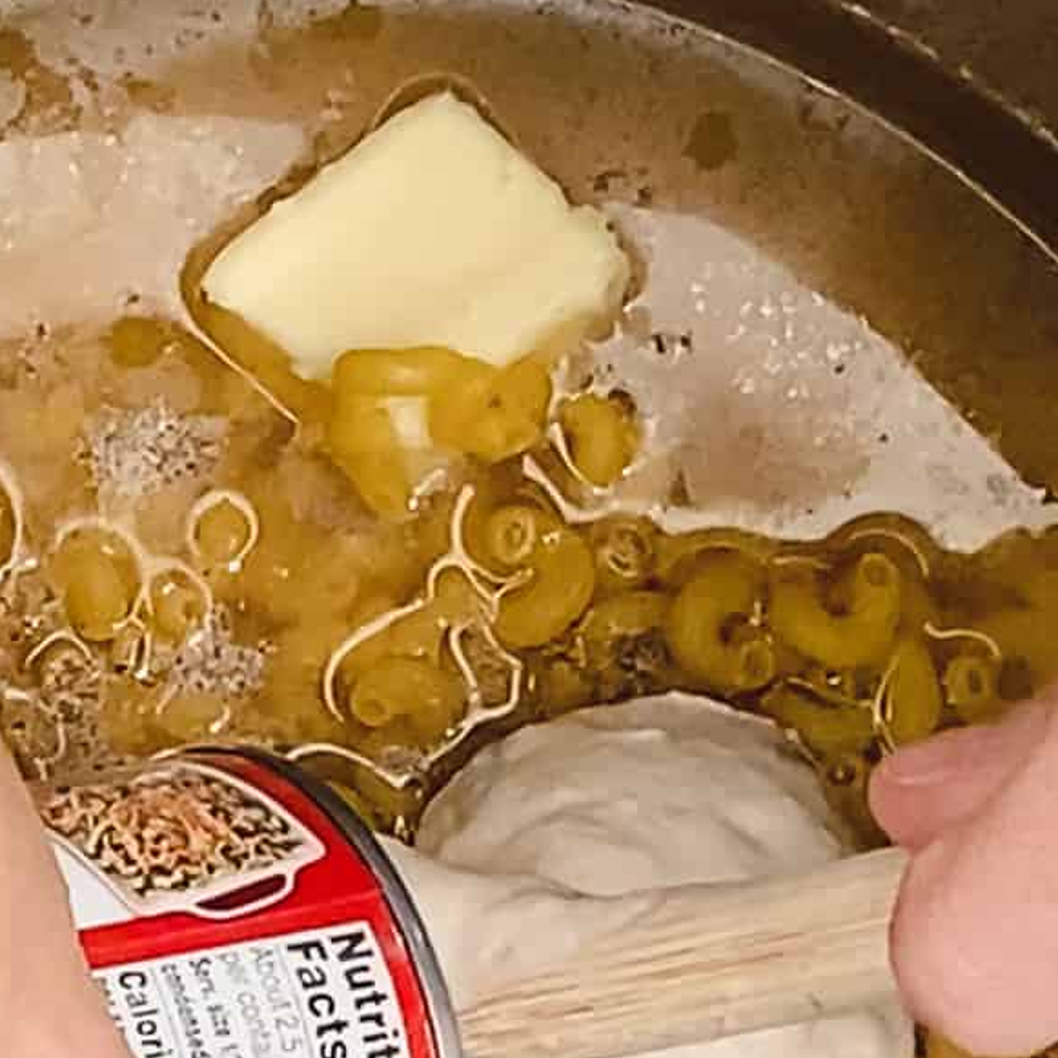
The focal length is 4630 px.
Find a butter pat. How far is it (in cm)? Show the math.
Pixel: (425, 248)
Edges: (206, 270), (616, 237)
Size in pixels = √((616 − 206)² + (270 − 237)²) = 411 px
Real size ≈ 3.9 cm
Depth = focal length × real size / size in pixels = 4630 × 3.9 / 411 = 43.9 cm
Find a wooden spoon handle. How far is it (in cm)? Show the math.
Pixel: (698, 973)
Edges: (463, 1044), (895, 907)
Size in pixels = √((895 − 463)² + (1044 − 907)²) = 453 px
Real size ≈ 3.7 cm
Depth = focal length × real size / size in pixels = 4630 × 3.7 / 453 = 37.8 cm
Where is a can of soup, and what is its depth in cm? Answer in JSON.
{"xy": [195, 1002], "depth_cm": 37.6}
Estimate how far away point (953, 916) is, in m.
0.325
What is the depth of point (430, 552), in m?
0.446
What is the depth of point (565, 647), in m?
0.445
